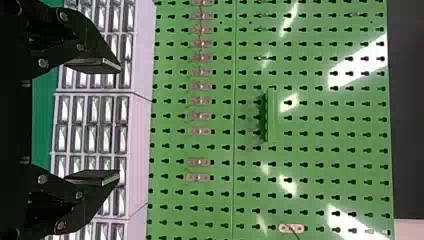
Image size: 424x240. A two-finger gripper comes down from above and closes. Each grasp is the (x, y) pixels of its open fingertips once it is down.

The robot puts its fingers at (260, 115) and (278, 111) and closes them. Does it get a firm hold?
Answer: Yes

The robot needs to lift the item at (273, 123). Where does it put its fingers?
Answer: [[261, 116], [277, 116]]

